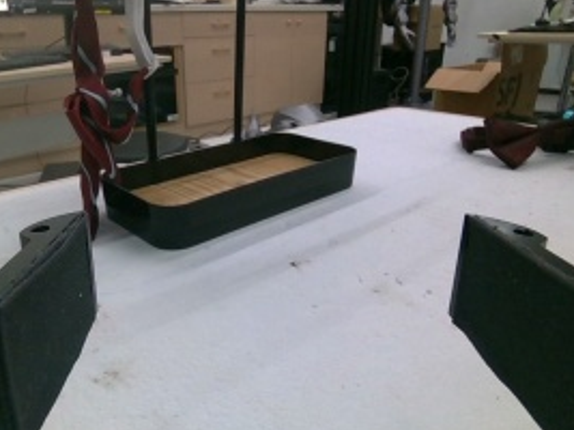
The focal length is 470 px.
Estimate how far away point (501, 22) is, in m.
3.56
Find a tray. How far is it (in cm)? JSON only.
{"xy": [179, 211], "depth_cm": 28.8}
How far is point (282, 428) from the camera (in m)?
0.17
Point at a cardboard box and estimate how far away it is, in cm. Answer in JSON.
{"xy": [484, 89], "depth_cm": 204.1}
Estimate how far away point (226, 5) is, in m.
2.88
